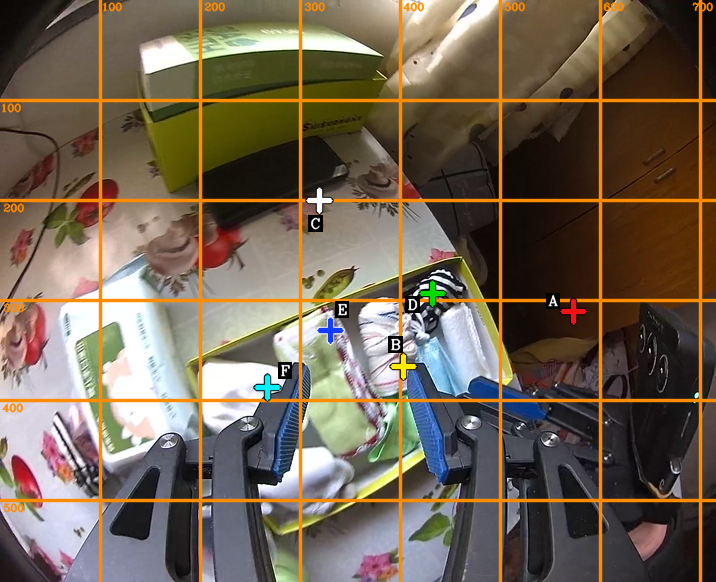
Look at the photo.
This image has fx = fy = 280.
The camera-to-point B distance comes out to 21.2 cm.
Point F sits 18.5 cm from the camera.
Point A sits 75.6 cm from the camera.
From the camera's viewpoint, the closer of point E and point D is point E.
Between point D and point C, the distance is 15.5 cm.
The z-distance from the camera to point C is 28.5 cm.
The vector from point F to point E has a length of 6.4 cm.
